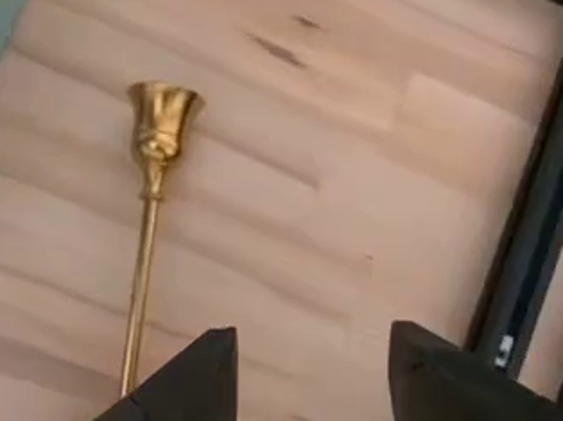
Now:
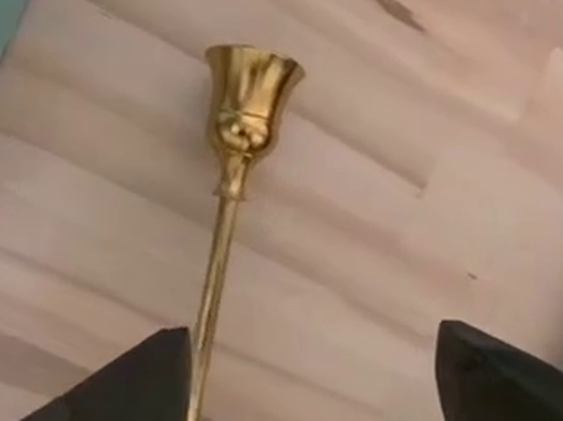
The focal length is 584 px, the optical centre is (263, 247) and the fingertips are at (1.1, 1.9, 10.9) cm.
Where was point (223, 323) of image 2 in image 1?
[152, 304]
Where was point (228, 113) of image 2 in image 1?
[146, 133]
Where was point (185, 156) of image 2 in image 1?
[121, 175]
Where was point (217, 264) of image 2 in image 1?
[146, 255]
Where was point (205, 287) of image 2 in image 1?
[136, 274]
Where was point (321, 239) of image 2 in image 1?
[234, 233]
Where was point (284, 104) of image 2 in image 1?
[190, 124]
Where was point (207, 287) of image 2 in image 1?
[138, 274]
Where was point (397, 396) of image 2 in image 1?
[313, 365]
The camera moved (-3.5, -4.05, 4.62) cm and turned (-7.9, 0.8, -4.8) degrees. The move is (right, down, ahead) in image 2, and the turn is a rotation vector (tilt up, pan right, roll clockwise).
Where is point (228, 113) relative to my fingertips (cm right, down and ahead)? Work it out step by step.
Match in image 1: (146, 133)
Lens distortion: small
Without the rotation = (146, 133) rotated by (7.9, -0.8, 4.8) degrees = (147, 36)
Shift in x = 147 - 228 = -81 px
Pixels from centre = 147 - 263 = -116 px
Depth = (focal length * move right - pixels from centre * move ahead) / shift = (584 * (-3.5) - (-116) * 4.62) / (-81) = (-2044 - (-535.92)) / (-81) = -1508.08 / (-81) = 18.6 cm
Right of the camera = (x - centre x) * depth / focal length = (228 - 263) * 18.6 / 584 = -1.1 cm
Down from the camera = (y - centre y) * depth / focal length = (113 - 247) * 18.6 / 584 = -4.3 cm
Offset = (right, down, depth) - fingertips = (-1.1, -4.3, 18.6) - (1.1, 1.9, 10.9) = (-2.2, -6.2, 7.7) cm
Between the fingers? no
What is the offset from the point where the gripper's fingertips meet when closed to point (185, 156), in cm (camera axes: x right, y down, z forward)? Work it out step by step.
Match in image 1: (121, 175)
Lens distortion: small
Without the rotation = (121, 175) rotated by (7.9, -0.8, 4.8) degrees = (118, 78)
Shift in y = 78 - 156 = -78 px
Pixels from centre = 78 - 247 = -169 px
Depth = (focal length * move down - pixels from centre * move ahead) / shift = (584 * (-4.05) - (-169) * 4.62) / (-78) = (-2365.2 - (-780.78)) / (-78) = -1584.42 / (-78) = 20.3 cm
Right of the camera = (x - centre x) * depth / focal length = (185 - 263) * 20.3 / 584 = -2.7 cm
Down from the camera = (y - centre y) * depth / focal length = (156 - 247) * 20.3 / 584 = -3.2 cm
Offset = (right, down, depth) - fingertips = (-2.7, -3.2, 20.3) - (1.1, 1.9, 10.9) = (-3.8, -5.1, 9.4) cm
Between the fingers? no
